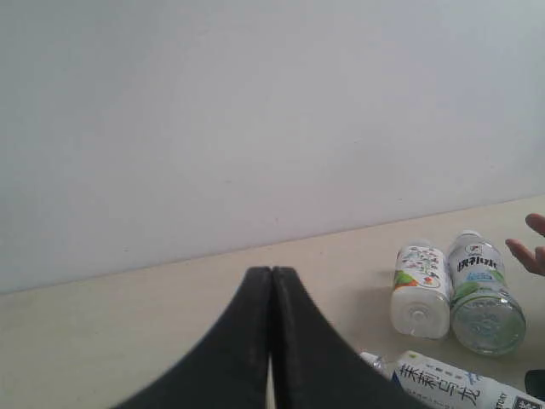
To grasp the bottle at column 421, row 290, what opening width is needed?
Something like 2.3 inches.
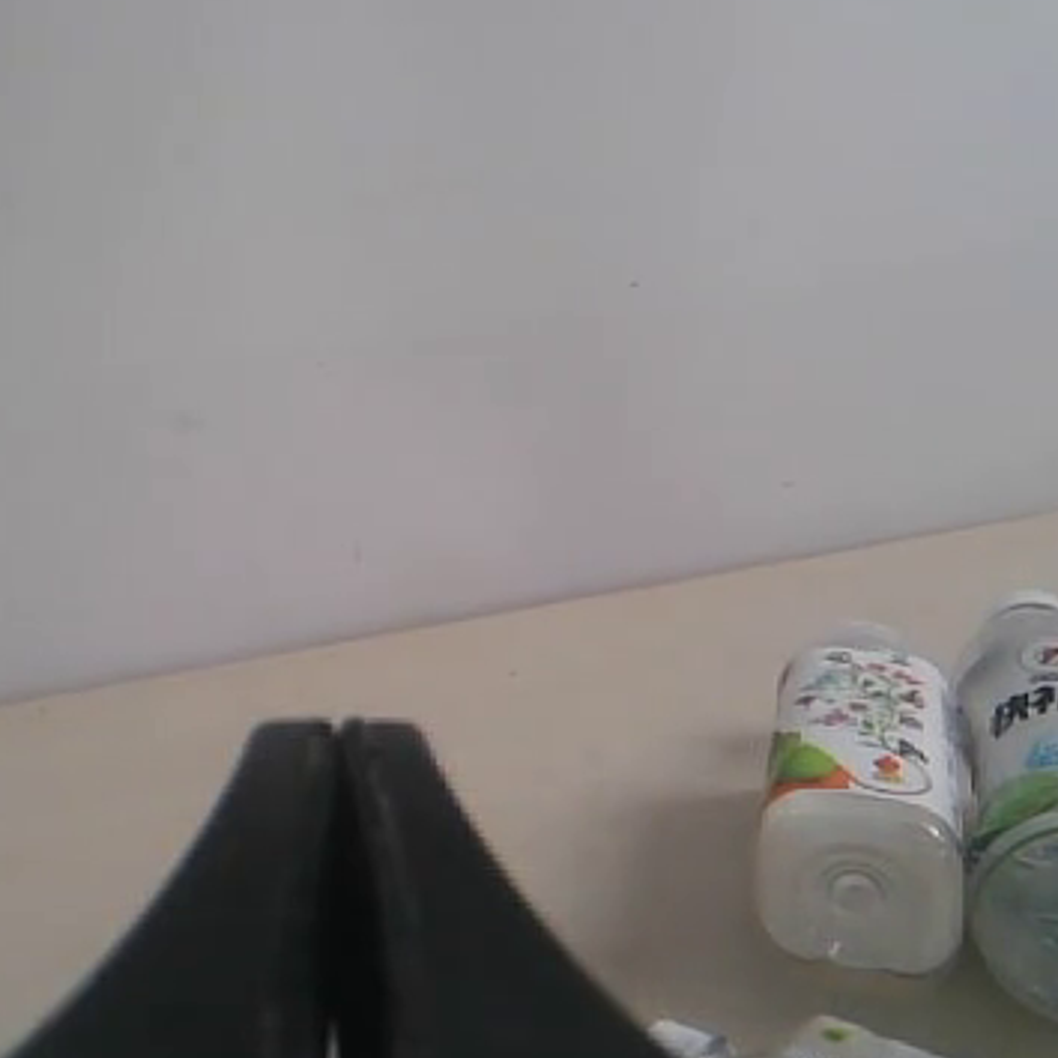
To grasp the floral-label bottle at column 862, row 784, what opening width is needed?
Something like 2.5 inches.
